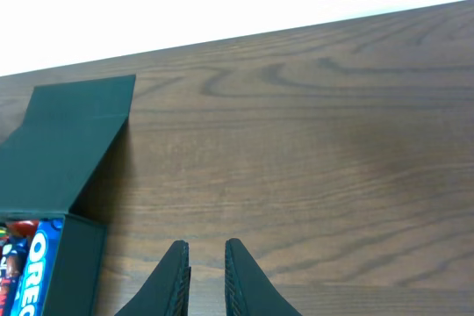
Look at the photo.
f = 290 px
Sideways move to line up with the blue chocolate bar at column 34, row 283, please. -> 6.7 in to the left
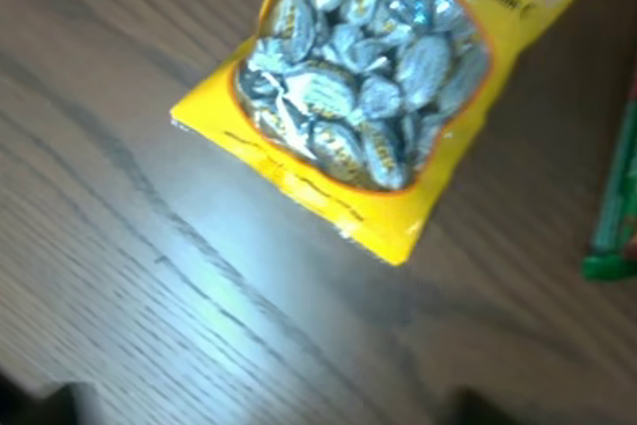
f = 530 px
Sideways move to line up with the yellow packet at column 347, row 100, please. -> 1.3 in to the right
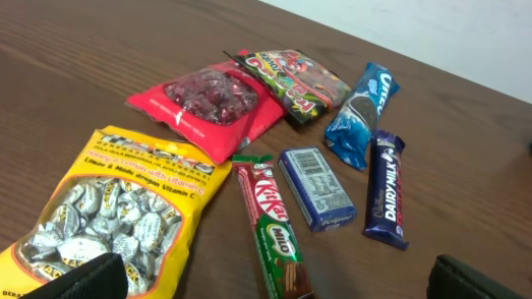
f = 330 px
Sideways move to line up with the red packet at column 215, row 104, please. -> 2.2 in to the left
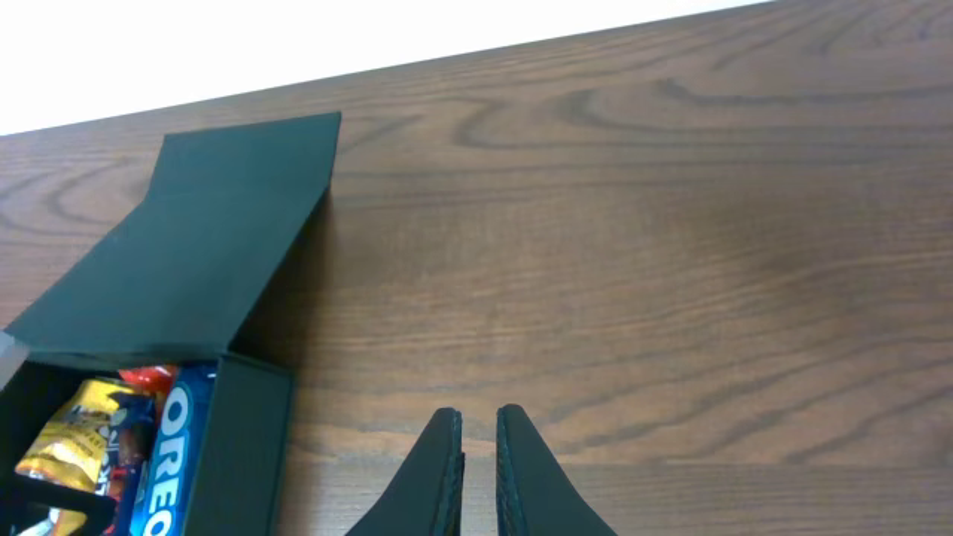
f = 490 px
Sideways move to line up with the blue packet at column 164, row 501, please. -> 6.9 in to the left
